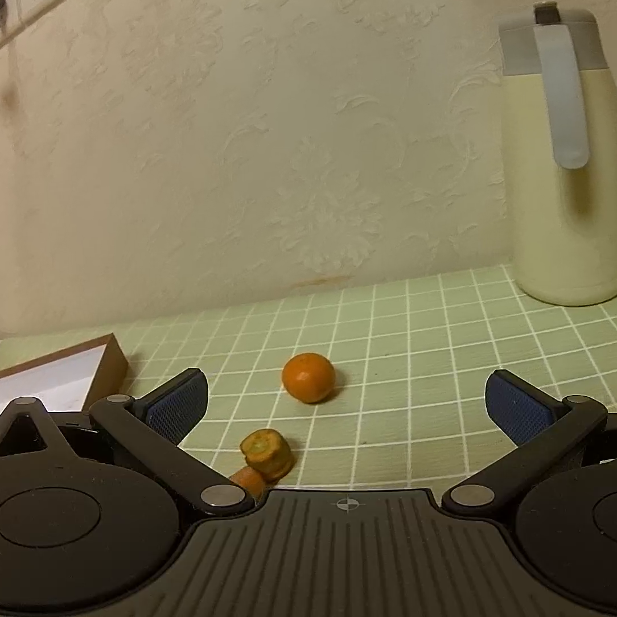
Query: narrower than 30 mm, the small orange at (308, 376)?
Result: no
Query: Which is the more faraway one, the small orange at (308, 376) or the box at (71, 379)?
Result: box
